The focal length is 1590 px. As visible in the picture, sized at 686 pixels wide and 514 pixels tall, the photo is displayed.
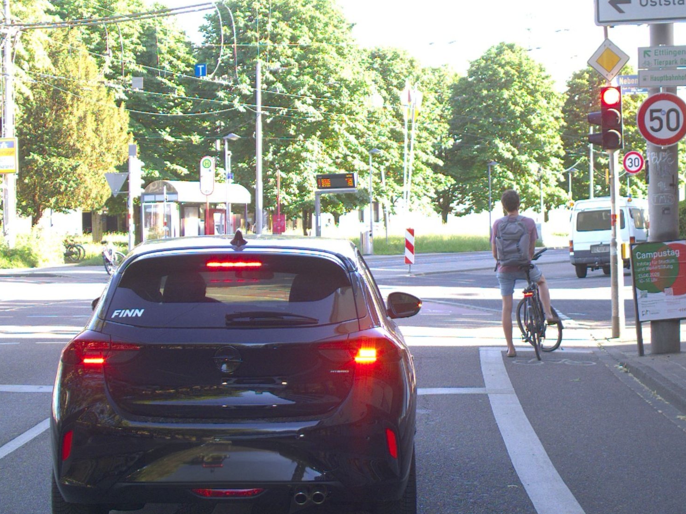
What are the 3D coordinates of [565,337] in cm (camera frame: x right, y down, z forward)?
(296, 106, 2120)

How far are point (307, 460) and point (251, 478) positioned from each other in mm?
295

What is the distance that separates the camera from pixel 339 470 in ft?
22.6

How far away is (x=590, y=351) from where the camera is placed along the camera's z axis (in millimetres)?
18848

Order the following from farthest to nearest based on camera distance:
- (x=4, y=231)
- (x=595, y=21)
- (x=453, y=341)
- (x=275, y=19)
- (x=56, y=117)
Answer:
(x=275, y=19) → (x=56, y=117) → (x=4, y=231) → (x=453, y=341) → (x=595, y=21)

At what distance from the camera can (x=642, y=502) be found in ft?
28.7

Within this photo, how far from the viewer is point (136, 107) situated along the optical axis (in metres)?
64.4

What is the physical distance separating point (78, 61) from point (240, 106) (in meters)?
11.9

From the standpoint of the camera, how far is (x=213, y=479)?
688 cm

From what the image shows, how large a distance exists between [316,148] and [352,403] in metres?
68.7

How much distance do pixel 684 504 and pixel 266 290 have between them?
2872 mm

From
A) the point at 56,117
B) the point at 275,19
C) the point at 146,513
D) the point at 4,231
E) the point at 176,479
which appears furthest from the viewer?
the point at 275,19

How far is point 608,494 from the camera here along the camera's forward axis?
900cm

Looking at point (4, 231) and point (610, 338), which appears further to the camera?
point (4, 231)

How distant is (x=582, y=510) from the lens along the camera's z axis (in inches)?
338

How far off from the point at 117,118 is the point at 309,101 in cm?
1227

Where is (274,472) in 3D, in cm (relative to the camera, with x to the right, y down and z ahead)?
(-30, 93, 689)

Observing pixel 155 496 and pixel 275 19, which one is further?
pixel 275 19

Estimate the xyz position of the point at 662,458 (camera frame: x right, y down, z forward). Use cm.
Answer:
(207, 130, 1031)

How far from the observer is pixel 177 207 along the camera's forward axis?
59.2 metres

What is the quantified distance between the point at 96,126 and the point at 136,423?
185ft

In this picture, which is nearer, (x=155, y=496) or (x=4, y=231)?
(x=155, y=496)

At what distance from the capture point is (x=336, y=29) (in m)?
76.4
